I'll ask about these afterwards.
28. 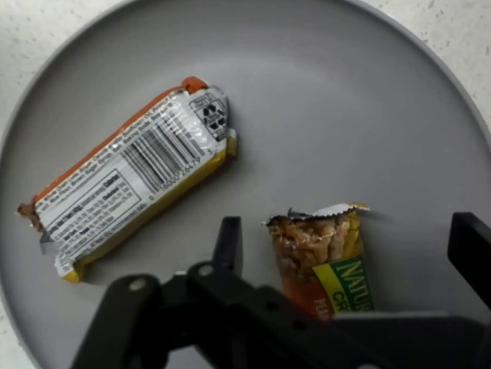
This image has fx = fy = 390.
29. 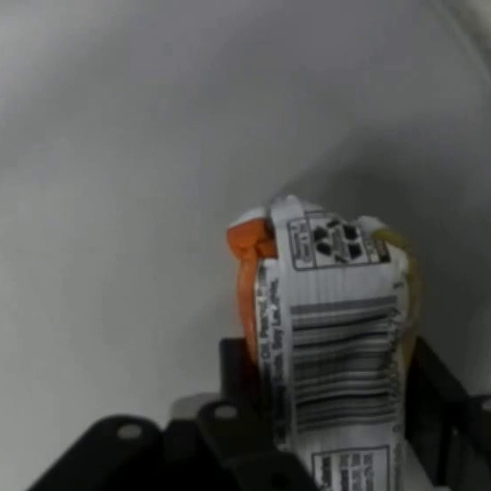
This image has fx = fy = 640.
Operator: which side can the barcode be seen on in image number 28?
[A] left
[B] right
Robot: A
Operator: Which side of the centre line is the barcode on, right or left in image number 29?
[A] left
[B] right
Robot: B
